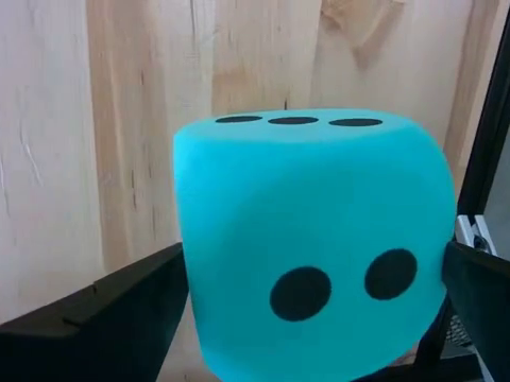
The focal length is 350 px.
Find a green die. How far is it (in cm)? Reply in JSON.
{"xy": [306, 212], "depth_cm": 8.5}
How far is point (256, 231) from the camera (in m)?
0.084
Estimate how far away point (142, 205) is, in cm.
14.8
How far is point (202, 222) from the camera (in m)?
0.084
